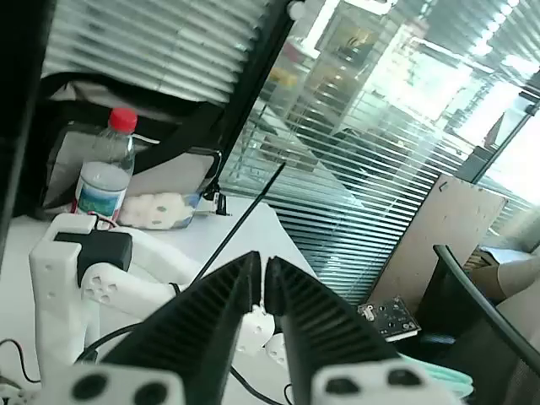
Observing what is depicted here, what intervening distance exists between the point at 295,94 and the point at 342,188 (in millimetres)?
379

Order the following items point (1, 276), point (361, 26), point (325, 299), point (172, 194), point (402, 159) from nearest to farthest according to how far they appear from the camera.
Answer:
1. point (325, 299)
2. point (1, 276)
3. point (172, 194)
4. point (361, 26)
5. point (402, 159)

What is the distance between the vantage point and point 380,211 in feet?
4.416

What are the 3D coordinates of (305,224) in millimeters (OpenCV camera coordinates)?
(88, 69, 1231)

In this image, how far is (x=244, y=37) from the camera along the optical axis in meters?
0.790

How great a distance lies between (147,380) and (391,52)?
1.041m

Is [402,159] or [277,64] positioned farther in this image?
[402,159]

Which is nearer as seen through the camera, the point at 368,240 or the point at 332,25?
the point at 332,25

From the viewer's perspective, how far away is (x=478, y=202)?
141.9 cm

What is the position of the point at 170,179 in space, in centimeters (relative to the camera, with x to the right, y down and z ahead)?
(-18.5, -4.0, 65.3)

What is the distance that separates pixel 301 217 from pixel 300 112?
1.176ft

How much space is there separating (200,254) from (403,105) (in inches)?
29.53

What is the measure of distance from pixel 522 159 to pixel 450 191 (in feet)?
1.214

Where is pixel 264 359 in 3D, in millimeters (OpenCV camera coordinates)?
(-21, 228, 558)

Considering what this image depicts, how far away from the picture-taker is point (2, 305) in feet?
1.485

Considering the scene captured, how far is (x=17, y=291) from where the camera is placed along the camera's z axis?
1.561ft

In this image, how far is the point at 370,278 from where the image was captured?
5.172ft

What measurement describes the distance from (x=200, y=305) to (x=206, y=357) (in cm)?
1.8

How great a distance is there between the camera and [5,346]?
41.5cm

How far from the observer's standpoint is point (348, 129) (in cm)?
107.0

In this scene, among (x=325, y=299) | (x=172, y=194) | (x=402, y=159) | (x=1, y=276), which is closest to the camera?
(x=325, y=299)

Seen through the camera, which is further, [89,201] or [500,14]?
[500,14]

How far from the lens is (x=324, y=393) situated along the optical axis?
0.075m
